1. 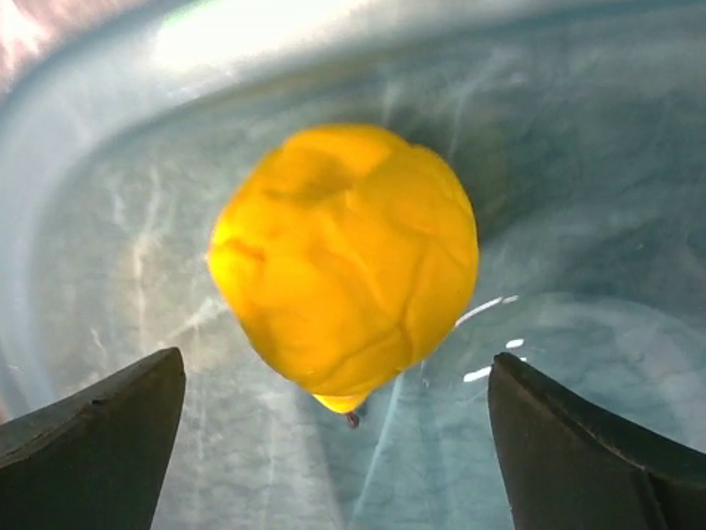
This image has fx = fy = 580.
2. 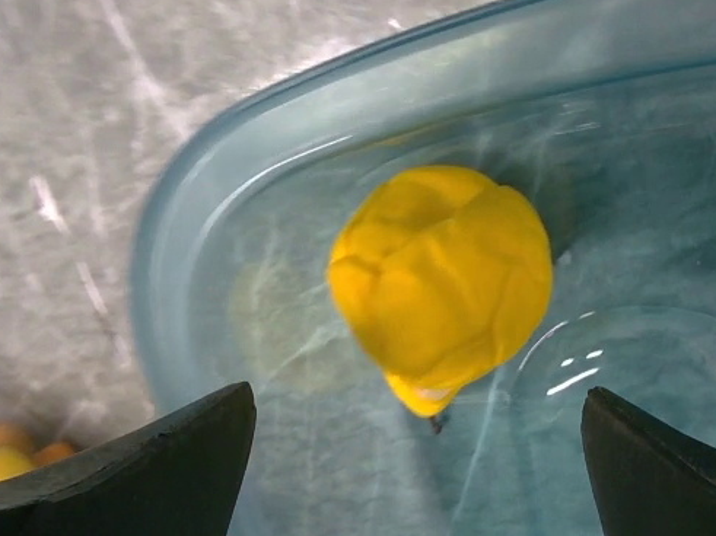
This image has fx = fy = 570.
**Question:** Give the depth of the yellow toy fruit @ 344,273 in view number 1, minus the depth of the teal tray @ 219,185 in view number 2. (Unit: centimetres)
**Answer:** -9.8

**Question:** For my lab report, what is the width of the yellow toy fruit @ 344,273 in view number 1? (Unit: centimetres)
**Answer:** 6.2

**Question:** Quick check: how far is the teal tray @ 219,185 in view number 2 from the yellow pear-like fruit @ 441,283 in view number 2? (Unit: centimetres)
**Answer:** 12.3

